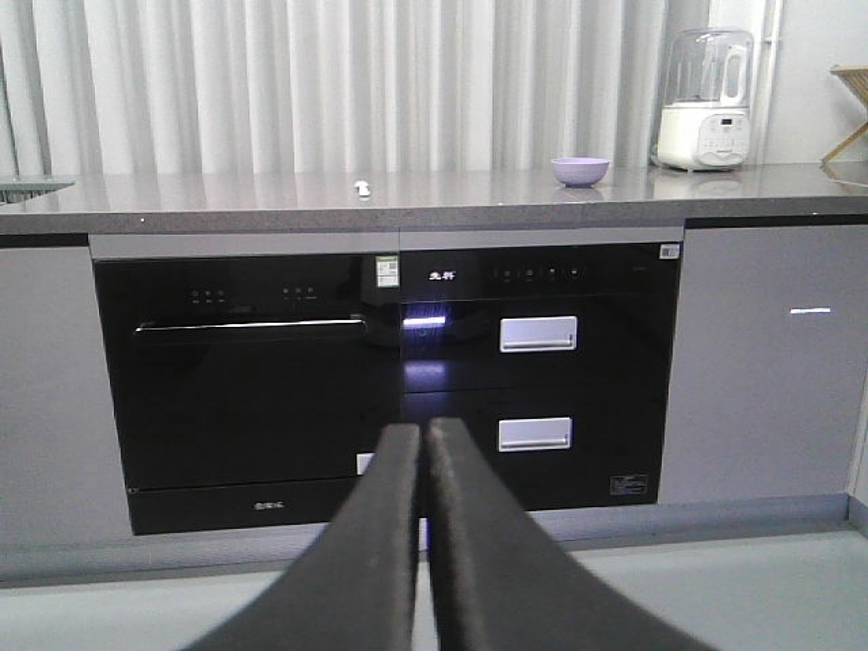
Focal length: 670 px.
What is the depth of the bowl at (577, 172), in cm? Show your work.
Real size ≈ 11.3 cm
Edges: (554, 172), (605, 172)
Size in the image = 605 - 554 = 51 px
Depth = focal length · real size / size in the image = 670 · 11.3 / 51 = 148.5 cm
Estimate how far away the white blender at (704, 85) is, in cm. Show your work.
Real size ≈ 37.2 cm
Edges: (702, 169), (706, 28)
Size in the image = √((706 - 702)² + (169 - 28)²) = 141 px
Depth = focal length · real size / size in the image = 670 · 37.2 / 141 = 176.8 cm
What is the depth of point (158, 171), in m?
1.87
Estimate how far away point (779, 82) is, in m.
1.92
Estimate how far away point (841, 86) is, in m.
1.94
